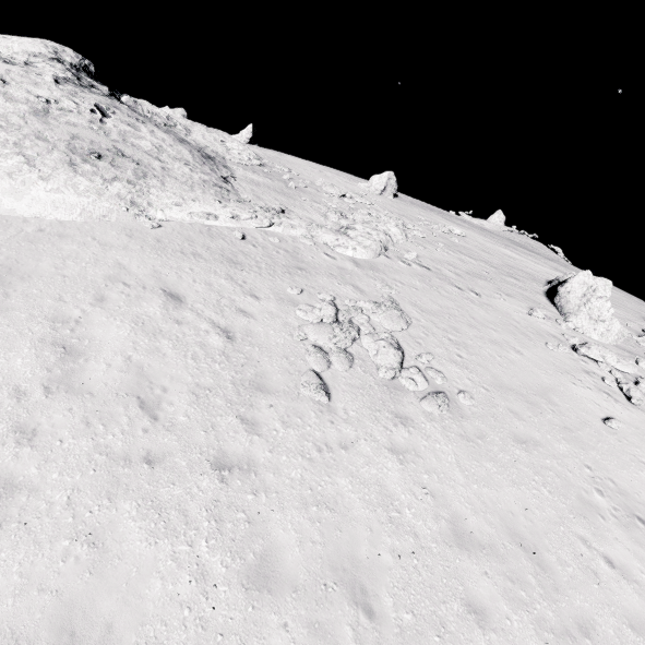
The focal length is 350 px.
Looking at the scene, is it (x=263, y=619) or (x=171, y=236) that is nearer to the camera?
(x=263, y=619)

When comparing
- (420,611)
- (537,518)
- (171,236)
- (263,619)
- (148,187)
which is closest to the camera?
(263,619)

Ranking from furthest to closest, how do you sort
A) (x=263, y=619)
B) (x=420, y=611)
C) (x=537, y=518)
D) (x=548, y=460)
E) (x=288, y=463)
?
(x=548, y=460) → (x=537, y=518) → (x=288, y=463) → (x=420, y=611) → (x=263, y=619)

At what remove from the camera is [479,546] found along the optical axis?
736 centimetres

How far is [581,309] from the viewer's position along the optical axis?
57.8 ft

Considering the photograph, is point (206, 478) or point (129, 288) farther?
point (129, 288)

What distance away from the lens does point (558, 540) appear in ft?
26.1

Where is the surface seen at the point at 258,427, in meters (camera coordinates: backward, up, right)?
(-8.19, -2.47, -1.50)

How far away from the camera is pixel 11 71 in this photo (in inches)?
646

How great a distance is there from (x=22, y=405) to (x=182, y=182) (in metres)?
13.4

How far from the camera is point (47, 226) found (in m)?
12.3

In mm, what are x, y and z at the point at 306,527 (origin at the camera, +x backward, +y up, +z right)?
(-6726, -4005, -311)

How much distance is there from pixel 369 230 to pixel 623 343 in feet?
48.3

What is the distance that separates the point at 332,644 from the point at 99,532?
4238 mm

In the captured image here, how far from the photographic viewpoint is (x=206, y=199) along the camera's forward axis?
17290 millimetres

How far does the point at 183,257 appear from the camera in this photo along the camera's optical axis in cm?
1317

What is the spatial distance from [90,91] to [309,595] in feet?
86.6

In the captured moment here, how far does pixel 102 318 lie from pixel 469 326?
1342 centimetres

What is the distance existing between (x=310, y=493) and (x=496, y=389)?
7834mm

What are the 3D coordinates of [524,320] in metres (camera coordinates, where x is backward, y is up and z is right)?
(-17.00, 0.10, 9.97)

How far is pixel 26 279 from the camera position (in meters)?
9.94

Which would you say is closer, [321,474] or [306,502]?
[306,502]

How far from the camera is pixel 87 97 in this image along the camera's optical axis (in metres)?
18.4
